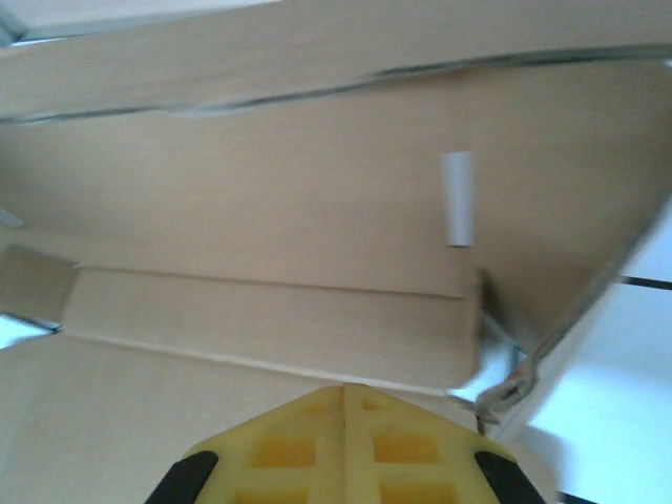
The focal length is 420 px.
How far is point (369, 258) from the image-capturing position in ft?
0.66

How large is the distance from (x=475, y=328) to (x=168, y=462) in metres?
0.18

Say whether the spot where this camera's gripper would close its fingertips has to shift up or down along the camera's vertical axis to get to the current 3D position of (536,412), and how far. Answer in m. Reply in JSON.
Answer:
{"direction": "down", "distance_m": 0.036}

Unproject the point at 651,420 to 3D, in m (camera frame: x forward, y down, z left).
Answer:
(0.171, 0.068, -0.132)

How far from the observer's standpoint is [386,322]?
0.731ft

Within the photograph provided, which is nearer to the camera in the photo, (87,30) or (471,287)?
(471,287)

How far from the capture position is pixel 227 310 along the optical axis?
0.845ft

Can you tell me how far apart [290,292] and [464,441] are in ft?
0.62

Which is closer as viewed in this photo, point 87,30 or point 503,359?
point 503,359

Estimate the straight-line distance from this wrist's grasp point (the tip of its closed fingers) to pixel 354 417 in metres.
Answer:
0.02

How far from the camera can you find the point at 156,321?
27.1 cm

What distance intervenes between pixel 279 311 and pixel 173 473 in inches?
7.36

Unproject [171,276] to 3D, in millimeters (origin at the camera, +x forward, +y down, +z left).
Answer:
(282, 14, 112)

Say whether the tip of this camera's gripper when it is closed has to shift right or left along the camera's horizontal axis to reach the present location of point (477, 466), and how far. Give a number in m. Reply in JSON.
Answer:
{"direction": "right", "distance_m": 0.018}

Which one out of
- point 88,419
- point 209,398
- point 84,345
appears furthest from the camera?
point 84,345

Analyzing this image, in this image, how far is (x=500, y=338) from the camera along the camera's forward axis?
0.662 ft

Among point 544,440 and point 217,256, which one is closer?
point 544,440

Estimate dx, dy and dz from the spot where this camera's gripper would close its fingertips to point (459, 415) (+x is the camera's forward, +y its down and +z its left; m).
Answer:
(0.101, 0.040, -0.056)

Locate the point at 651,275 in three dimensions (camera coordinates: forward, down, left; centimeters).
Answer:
(19.2, 0.9, -14.7)

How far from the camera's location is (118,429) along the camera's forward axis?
0.817 feet

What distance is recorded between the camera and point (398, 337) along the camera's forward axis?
21.8 cm

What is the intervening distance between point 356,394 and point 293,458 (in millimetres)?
19

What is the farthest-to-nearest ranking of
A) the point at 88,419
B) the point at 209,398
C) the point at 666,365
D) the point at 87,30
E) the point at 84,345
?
the point at 87,30 > the point at 84,345 > the point at 88,419 > the point at 209,398 > the point at 666,365

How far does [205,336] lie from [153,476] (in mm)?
81

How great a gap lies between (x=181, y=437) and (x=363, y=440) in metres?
0.20

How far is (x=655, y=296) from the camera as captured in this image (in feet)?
0.62

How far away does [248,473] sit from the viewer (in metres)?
0.06
